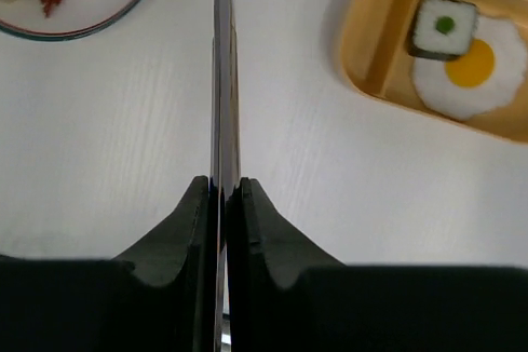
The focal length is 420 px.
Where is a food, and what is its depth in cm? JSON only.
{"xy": [465, 88], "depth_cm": 33.8}
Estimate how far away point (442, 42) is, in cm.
31.1
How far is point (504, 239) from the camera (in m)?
0.372
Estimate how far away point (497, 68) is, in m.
0.336
